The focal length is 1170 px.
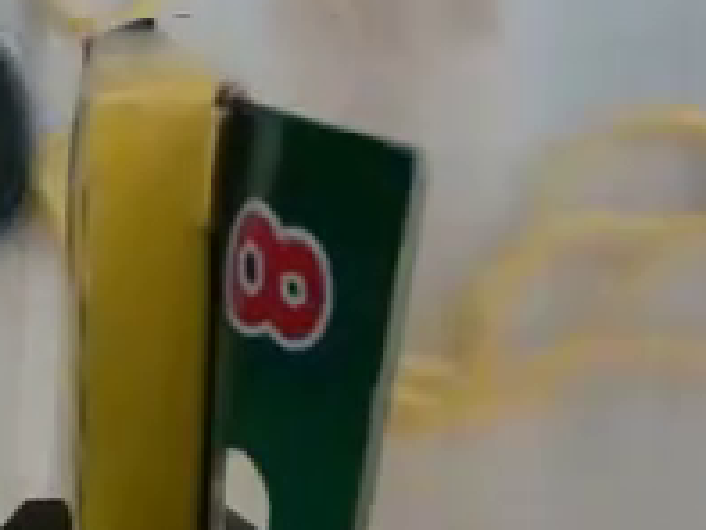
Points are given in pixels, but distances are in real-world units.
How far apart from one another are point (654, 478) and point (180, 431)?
158 millimetres

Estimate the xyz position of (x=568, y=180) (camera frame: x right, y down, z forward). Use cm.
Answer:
(3.6, -1.4, 22.9)

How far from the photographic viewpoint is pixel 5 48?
9.01 inches

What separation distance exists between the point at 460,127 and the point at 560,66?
2.1 cm

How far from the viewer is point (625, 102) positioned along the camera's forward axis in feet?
0.767

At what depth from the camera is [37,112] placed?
0.225 m

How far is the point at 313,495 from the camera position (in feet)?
0.218

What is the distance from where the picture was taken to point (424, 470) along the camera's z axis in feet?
0.697

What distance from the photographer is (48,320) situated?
0.214 m

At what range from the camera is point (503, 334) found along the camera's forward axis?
8.65 inches

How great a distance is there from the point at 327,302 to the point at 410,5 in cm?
17.9

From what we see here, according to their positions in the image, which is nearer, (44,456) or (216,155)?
(216,155)

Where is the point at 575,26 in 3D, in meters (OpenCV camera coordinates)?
(0.038, -0.043, 0.238)

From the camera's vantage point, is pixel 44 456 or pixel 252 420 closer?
pixel 252 420

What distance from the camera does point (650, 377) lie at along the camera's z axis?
22.0 centimetres

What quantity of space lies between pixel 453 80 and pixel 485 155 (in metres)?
0.016

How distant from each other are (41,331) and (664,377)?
0.109 metres

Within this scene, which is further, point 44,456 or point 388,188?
point 44,456

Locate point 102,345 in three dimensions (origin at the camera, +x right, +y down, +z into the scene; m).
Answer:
(-0.015, 0.005, 0.070)

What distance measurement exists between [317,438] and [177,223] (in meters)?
0.015

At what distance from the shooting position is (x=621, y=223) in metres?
0.227
